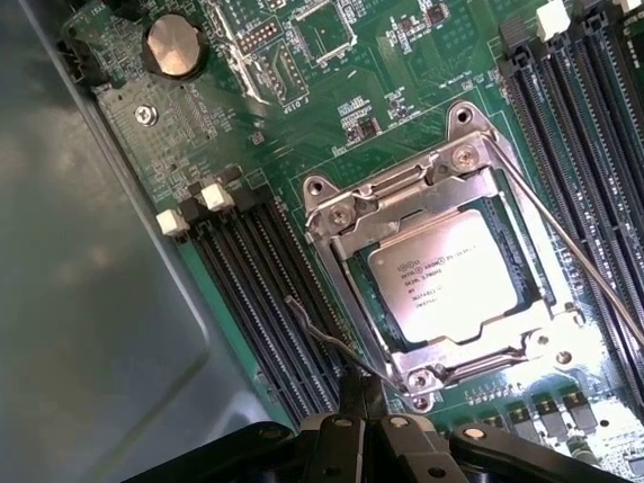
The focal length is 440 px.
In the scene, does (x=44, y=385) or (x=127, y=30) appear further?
(x=127, y=30)

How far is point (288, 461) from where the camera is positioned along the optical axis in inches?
3.86

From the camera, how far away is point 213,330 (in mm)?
181

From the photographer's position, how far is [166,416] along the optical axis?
0.141 m

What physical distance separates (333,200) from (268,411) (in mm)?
98

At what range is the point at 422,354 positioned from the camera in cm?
16.3

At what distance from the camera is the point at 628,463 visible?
0.164m

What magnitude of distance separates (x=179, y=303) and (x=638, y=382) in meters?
0.172

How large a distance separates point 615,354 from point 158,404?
159mm

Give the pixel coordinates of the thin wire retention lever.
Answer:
(319,333)

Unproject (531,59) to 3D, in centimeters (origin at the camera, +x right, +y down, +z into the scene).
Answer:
(6.0, -5.2, 12.6)

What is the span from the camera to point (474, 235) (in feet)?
0.485

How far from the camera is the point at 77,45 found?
0.162m

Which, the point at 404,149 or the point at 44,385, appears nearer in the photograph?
the point at 44,385

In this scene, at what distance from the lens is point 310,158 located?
161 millimetres

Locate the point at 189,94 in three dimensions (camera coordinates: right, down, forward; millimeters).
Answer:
(-48, -54, 164)

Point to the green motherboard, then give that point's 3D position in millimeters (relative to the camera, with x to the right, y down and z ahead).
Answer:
(339, 103), at (6, -48, 154)

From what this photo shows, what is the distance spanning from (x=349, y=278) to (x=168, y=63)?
0.328 ft

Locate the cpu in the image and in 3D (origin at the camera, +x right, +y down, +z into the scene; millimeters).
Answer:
(444,277), at (42, 13, 153)

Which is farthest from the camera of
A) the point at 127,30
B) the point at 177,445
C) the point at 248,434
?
the point at 127,30
